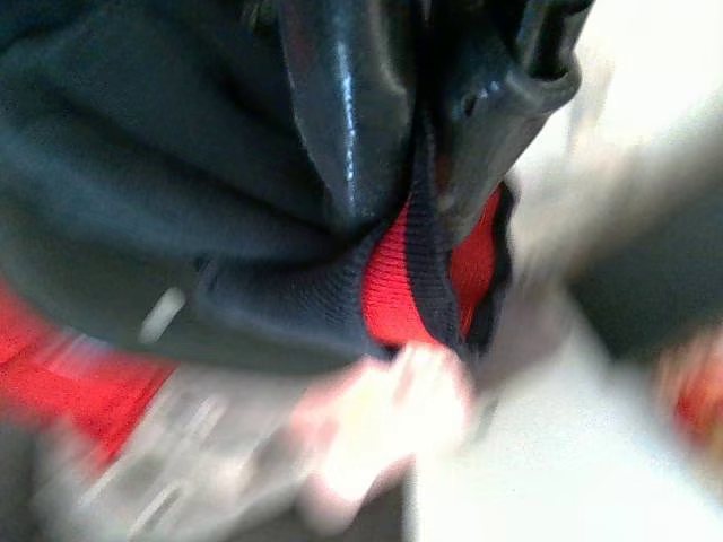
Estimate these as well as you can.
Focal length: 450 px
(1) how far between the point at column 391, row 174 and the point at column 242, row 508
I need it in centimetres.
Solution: The distance is about 108.4 cm.
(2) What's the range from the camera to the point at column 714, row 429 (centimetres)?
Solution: Looks like 86.5 cm.
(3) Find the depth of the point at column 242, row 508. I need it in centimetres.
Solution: Its depth is about 97.4 cm.
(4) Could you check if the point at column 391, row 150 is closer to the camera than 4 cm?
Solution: nope
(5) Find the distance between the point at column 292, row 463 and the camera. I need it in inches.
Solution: It's 37.9 in away.
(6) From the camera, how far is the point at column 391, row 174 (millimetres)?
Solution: It's about 62 mm away.
